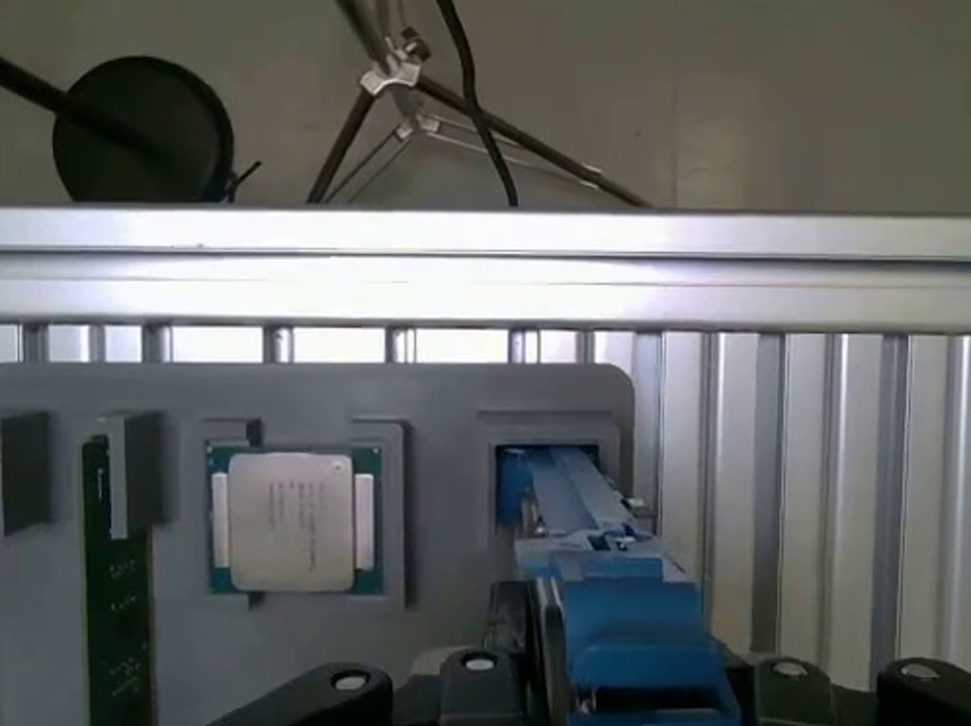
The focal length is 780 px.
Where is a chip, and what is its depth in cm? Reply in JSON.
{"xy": [294, 522], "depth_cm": 23.4}
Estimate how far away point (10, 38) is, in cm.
104.2
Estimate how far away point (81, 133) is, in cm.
98.1
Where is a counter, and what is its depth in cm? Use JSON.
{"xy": [868, 483], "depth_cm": 25.8}
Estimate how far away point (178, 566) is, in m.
0.24
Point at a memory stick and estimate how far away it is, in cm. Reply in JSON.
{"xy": [120, 617], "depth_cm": 23.2}
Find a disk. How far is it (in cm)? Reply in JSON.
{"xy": [624, 617], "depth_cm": 11.9}
